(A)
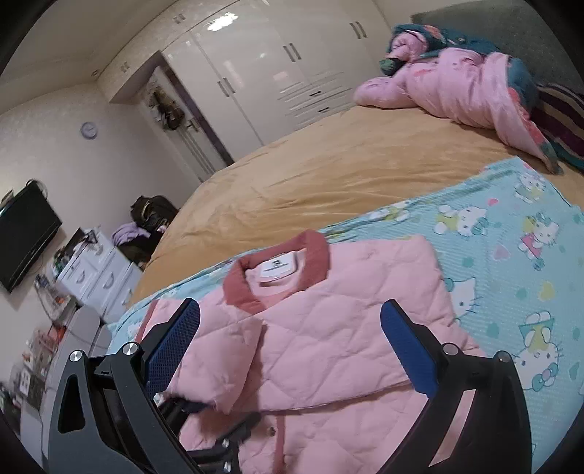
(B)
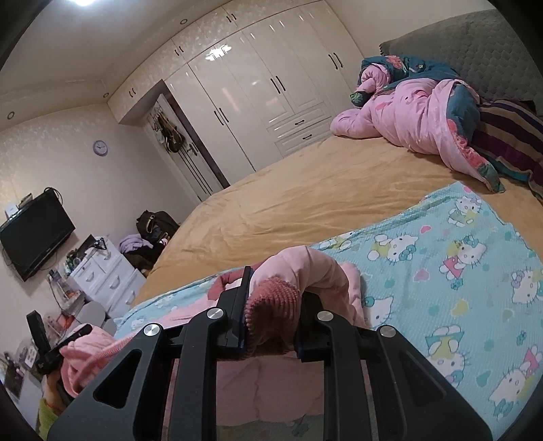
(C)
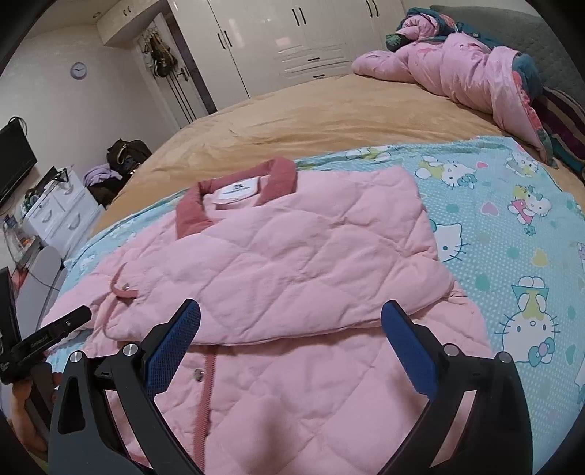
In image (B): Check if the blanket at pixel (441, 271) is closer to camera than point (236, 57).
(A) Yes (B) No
(A)
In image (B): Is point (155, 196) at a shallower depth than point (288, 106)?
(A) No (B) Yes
(A)
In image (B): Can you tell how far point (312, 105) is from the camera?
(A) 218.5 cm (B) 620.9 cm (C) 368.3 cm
(A)
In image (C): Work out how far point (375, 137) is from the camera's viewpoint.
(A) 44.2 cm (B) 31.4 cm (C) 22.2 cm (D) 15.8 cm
(A)
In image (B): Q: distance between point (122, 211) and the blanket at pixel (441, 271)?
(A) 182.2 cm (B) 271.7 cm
(B)
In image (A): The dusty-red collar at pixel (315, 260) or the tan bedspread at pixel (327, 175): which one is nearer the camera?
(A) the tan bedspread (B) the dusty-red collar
(B)
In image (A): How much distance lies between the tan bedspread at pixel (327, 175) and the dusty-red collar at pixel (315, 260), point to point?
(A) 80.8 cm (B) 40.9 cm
(B)
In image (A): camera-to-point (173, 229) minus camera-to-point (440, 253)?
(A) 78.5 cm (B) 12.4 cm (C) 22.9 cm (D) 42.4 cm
(A)
